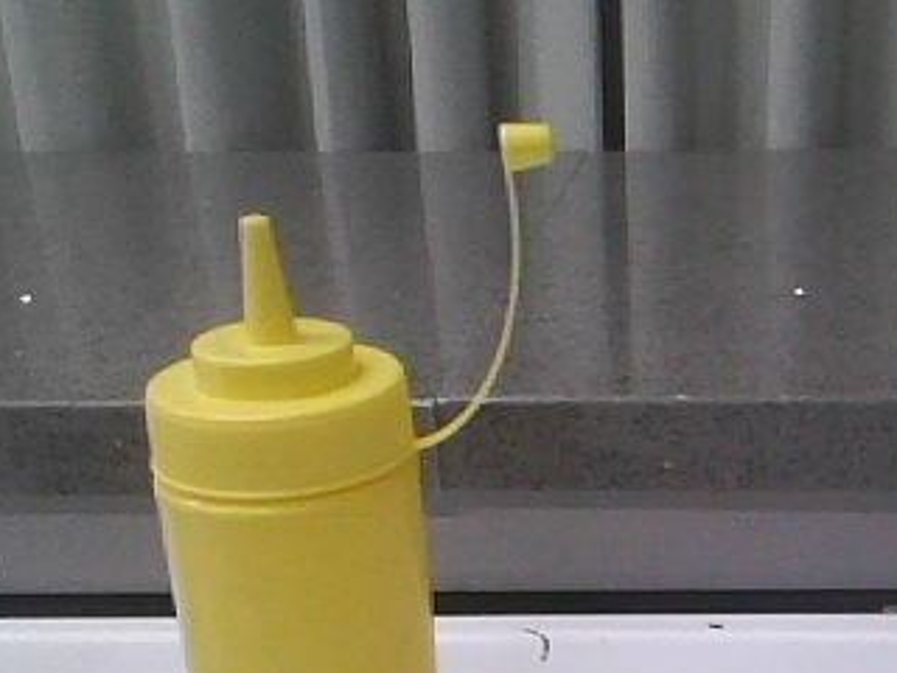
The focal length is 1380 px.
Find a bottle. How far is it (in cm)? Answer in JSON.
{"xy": [281, 433], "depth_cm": 31.3}
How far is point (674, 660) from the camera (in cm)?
53.4
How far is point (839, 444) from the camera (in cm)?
54.2
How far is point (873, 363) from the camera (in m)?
0.578
